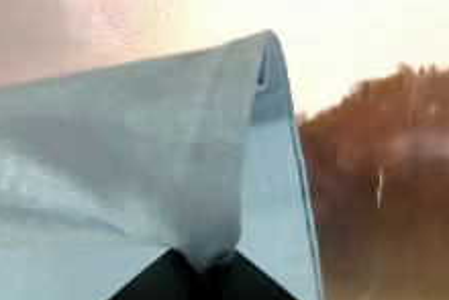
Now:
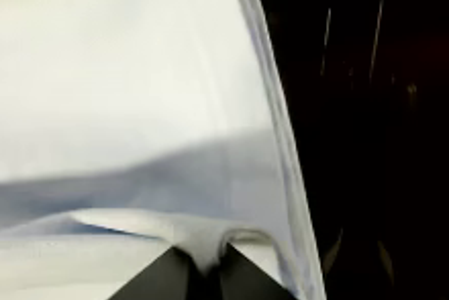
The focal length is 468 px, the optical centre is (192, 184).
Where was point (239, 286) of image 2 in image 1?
on the gripper
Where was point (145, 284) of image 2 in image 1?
on the gripper
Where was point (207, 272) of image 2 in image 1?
on the gripper
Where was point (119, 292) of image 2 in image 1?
on the gripper
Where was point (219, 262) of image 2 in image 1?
on the gripper
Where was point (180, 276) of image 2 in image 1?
on the gripper
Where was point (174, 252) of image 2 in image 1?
on the gripper
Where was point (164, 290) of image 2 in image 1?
on the gripper
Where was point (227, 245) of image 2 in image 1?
on the gripper
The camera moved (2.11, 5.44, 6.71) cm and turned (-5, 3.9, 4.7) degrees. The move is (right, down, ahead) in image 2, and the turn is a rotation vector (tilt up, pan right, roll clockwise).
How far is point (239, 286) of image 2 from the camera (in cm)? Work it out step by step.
Match in image 1: it moves with the camera, so can't triangulate
Depth: about 12.0 cm
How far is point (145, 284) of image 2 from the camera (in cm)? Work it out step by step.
Match in image 1: it moves with the camera, so can't triangulate
Depth: about 12.0 cm
